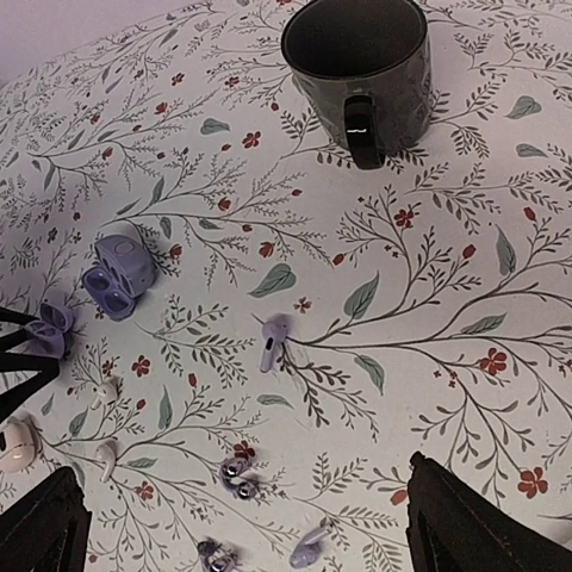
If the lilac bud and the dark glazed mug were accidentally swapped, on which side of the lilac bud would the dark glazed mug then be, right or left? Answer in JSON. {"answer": "left"}
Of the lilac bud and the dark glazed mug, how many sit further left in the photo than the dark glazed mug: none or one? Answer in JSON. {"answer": "one"}
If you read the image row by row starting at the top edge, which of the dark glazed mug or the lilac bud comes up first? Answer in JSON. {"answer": "the dark glazed mug"}
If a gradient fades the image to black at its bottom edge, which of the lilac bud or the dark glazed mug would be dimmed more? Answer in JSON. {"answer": "the lilac bud"}
